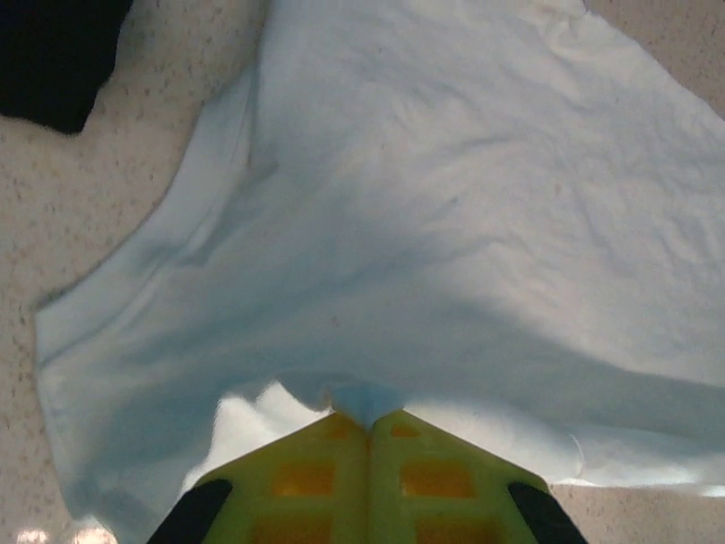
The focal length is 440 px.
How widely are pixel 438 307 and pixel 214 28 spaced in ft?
0.684

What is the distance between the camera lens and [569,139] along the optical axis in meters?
0.340

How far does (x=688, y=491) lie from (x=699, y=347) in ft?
0.440

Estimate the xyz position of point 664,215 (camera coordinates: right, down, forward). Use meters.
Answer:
(0.271, -0.050, 0.392)

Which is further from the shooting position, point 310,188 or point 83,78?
point 310,188

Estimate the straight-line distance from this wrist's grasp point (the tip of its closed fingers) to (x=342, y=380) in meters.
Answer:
0.175

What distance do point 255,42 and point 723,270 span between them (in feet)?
1.564

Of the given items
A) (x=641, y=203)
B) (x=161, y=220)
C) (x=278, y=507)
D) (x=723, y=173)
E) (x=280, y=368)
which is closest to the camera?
(x=278, y=507)

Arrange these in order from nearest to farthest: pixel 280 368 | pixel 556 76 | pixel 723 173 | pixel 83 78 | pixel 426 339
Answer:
pixel 83 78, pixel 280 368, pixel 426 339, pixel 556 76, pixel 723 173

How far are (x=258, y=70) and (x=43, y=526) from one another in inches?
9.80

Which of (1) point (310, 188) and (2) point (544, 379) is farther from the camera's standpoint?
(2) point (544, 379)

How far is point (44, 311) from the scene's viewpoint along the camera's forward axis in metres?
0.202

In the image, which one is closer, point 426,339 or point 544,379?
point 426,339

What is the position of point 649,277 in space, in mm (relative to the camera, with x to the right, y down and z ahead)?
(253, 5, 385)

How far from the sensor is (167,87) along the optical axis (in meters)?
0.221

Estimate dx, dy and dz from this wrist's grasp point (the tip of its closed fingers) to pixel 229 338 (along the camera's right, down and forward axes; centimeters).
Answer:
(-7.3, 0.2, 14.4)

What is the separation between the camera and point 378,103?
0.271 m

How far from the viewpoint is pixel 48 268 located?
0.203 meters

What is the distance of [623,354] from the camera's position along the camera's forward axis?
1.224 ft

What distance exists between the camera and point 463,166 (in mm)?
299

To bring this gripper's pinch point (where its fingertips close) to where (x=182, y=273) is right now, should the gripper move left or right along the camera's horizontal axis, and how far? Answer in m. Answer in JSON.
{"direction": "left", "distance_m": 0.094}

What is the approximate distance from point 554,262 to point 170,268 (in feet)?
0.884

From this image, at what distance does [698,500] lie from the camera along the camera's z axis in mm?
423

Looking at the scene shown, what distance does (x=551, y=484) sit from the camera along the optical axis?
338mm

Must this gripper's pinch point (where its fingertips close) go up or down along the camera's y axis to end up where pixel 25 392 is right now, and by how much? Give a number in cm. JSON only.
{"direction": "down", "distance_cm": 2.1}

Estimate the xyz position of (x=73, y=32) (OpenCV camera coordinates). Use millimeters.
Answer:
(-110, -91, 166)

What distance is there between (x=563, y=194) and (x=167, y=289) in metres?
0.288
